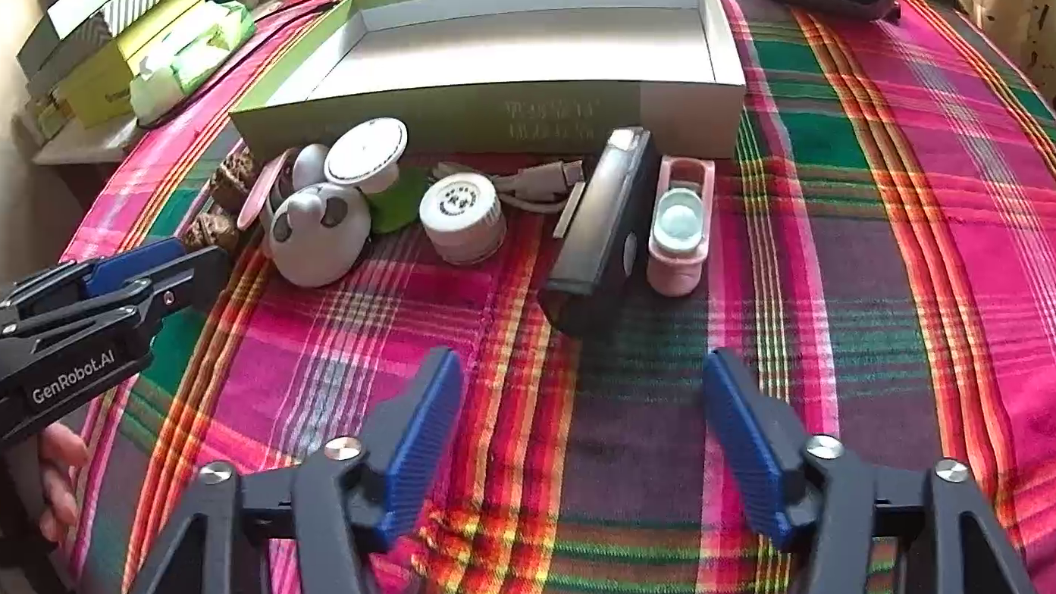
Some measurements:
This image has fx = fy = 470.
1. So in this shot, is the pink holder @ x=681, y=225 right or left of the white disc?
right
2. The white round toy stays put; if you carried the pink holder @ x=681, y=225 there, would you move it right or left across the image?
left
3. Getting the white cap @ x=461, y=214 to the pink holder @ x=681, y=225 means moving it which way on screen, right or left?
right
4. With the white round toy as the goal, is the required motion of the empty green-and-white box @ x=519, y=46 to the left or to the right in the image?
left
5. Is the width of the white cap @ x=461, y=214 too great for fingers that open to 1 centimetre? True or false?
true
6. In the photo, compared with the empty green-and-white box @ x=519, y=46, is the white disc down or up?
down
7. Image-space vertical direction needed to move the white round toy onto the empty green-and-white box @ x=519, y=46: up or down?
up
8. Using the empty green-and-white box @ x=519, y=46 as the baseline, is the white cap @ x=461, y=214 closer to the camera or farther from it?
closer
